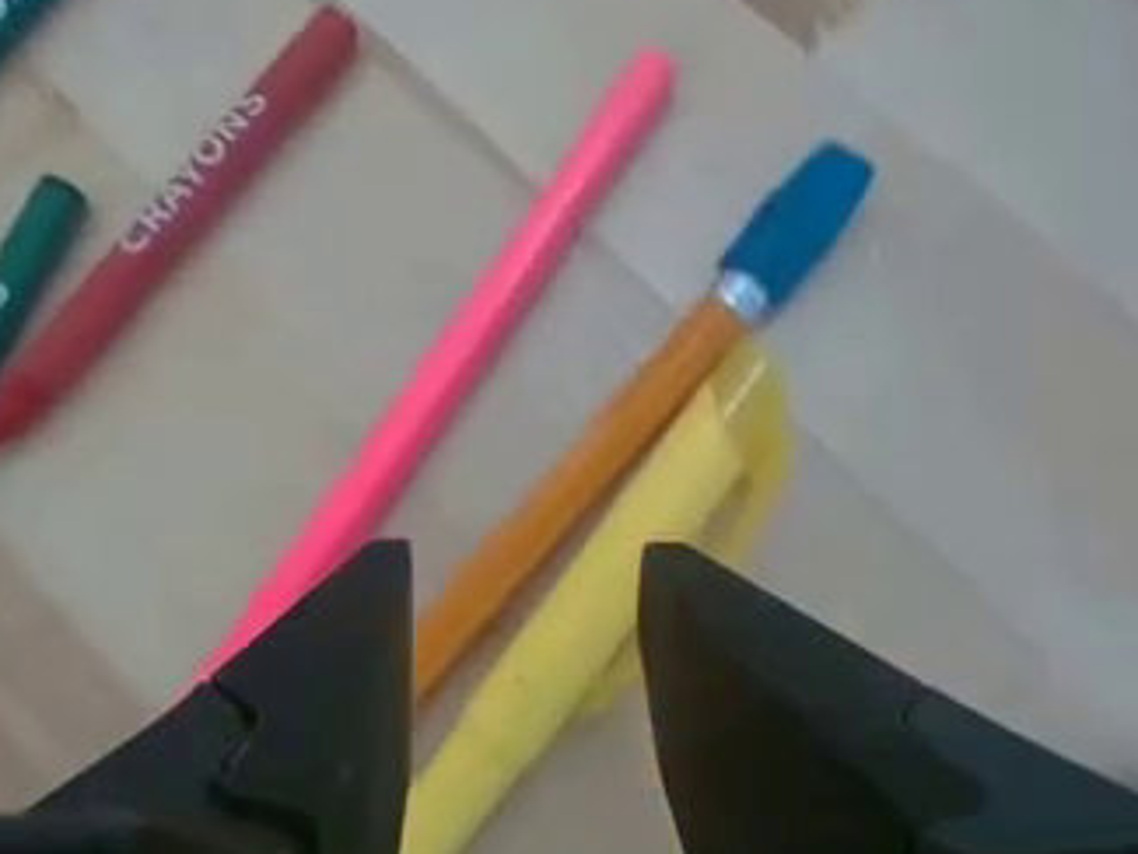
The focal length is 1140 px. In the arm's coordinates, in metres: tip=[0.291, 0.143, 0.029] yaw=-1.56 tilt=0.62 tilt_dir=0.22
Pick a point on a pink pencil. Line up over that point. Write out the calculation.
Pink pencil: pixel (474, 348)
Spot straight below the gripper: (546, 607)
Gap right in the picture: about -0.011 m
Gap up in the picture: about 0.037 m
Picture right, in the arm's axes = (cos(yaw), sin(yaw)) = (cos(-1.56), sin(-1.56)) = (0.011, -1.000)
Picture up, in the arm's axes = (-sin(yaw), cos(yaw)) = (1.000, 0.011)
Move = gap right * picture right + gap up * picture up = -0.011 * (0.011, -1.000) + 0.037 * (1.000, 0.011) = (0.037, 0.011) m
Goal = tip + move = (0.291, 0.143) + (0.037, 0.011) = (0.328, 0.154) m
Distance to move = sqrt(0.037^2 + 0.011^2) = 0.039 m
Lined up before moving (within 0.02 m)? 0.039 >= 0.02, so no
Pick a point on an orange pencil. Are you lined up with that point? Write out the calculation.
Orange pencil: pixel (803, 218)
Spot straight below the gripper: (546, 607)
Gap right in the picture: about 0.037 m
Gap up in the picture: about 0.054 m
Picture right, in the arm's axes = (cos(yaw), sin(yaw)) = (cos(-1.56), sin(-1.56)) = (0.011, -1.000)
Picture up, in the arm's axes = (-sin(yaw), cos(yaw)) = (1.000, 0.011)
Move = gap right * picture right + gap up * picture up = 0.037 * (0.011, -1.000) + 0.054 * (1.000, 0.011) = (0.054, -0.036) m
Goal = tip + move = (0.291, 0.143) + (0.054, -0.036) = (0.345, 0.107) m
Distance to move = sqrt(0.054^2 + (-0.036)^2) = 0.065 m
Lined up (within 0.02 m)? 0.065 >= 0.02, so no
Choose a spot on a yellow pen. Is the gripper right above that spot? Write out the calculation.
Yellow pen: pixel (702, 491)
Spot straight below the gripper: (546, 607)
Gap right in the picture: about 0.020 m
Gap up in the picture: about 0.015 m
Picture right, in the arm's axes = (cos(yaw), sin(yaw)) = (cos(-1.56), sin(-1.56)) = (0.011, -1.000)
Picture up, in the arm's axes = (-sin(yaw), cos(yaw)) = (1.000, 0.011)
Move = gap right * picture right + gap up * picture up = 0.020 * (0.011, -1.000) + 0.015 * (1.000, 0.011) = (0.015, -0.020) m
Goal = tip + move = (0.291, 0.143) + (0.015, -0.020) = (0.306, 0.123) m
Distance to move = sqrt(0.015^2 + (-0.020)^2) = 0.025 m
Lined up (within 0.02 m)? 0.025 >= 0.02, so no
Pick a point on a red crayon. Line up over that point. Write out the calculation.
Red crayon: pixel (250, 134)
Spot straight below the gripper: (546, 607)
Gap right in the picture: about -0.045 m
Gap up in the picture: about 0.072 m
Picture right, in the arm's axes = (cos(yaw), sin(yaw)) = (cos(-1.56), sin(-1.56)) = (0.011, -1.000)
Picture up, in the arm's axes = (-sin(yaw), cos(yaw)) = (1.000, 0.011)
Move = gap right * picture right + gap up * picture up = -0.045 * (0.011, -1.000) + 0.072 * (1.000, 0.011) = (0.072, 0.046) m
Goal = tip + move = (0.291, 0.143) + (0.072, 0.046) = (0.363, 0.189) m
Distance to move = sqrt(0.072^2 + 0.046^2) = 0.085 m
Lined up before moving (within 0.02 m)? 0.085 >= 0.02, so no
